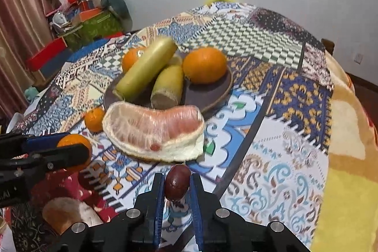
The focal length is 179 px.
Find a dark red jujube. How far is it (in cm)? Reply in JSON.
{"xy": [177, 182], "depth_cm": 11.8}
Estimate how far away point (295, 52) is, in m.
0.284
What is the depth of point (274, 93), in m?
0.209
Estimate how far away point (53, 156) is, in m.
0.113
